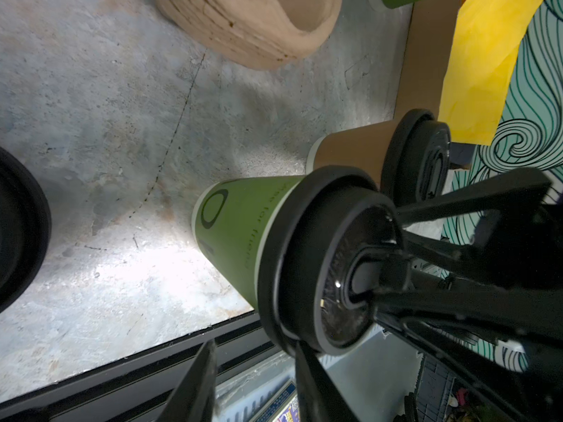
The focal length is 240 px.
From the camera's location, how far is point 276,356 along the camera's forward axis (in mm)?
265

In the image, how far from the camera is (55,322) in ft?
0.406

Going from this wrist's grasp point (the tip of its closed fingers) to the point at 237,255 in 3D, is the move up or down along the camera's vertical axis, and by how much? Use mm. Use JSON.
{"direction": "up", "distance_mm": 34}

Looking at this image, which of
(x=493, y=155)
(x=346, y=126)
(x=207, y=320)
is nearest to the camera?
(x=207, y=320)

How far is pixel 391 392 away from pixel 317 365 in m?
0.672

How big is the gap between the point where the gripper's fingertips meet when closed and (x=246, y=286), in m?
0.025

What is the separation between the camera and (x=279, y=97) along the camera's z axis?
0.214 m

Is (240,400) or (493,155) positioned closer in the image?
(240,400)

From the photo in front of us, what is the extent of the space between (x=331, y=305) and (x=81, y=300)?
0.148 m

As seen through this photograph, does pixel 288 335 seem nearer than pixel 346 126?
Yes

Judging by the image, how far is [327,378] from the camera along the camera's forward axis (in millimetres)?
74

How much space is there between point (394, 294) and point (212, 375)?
0.084m

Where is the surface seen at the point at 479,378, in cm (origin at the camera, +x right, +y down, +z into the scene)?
(8.2, 6.6, 10.7)

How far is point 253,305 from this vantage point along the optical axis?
0.104 meters

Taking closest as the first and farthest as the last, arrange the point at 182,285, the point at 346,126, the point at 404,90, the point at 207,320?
the point at 182,285, the point at 207,320, the point at 346,126, the point at 404,90

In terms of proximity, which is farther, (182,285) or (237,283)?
(182,285)

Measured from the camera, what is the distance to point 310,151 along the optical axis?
0.829 feet

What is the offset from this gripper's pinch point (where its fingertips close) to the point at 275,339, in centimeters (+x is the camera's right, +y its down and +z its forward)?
(0.9, -0.5, 0.2)

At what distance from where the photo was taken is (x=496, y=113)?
0.439 metres

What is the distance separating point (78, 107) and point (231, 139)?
9.8 cm

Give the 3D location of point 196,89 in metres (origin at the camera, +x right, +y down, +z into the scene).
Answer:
(-0.060, -0.079, 0.162)

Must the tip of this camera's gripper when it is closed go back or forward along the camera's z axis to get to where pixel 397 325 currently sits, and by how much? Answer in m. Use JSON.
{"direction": "forward", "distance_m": 0.026}

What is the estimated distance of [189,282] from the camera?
7.11 inches

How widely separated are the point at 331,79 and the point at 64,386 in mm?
323

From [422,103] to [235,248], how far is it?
0.338 meters

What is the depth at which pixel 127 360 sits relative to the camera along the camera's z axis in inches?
6.13

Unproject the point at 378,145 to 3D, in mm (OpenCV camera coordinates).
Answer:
(72, -46, 190)
